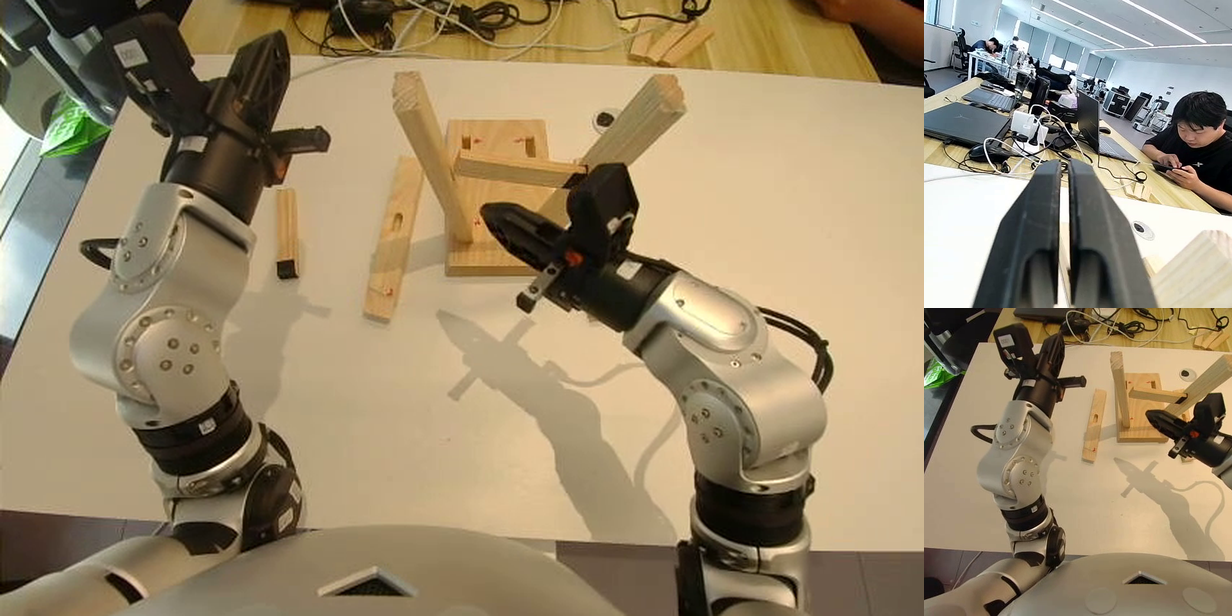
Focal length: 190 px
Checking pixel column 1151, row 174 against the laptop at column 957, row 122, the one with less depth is the laptop at column 957, row 122.
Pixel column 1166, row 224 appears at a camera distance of 22.0 inches.
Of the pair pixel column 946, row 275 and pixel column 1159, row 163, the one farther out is pixel column 1159, row 163.
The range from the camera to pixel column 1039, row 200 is 2.6 inches.
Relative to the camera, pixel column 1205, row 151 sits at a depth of 37.3 inches.
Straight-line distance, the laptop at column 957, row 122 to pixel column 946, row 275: 20.3 inches.
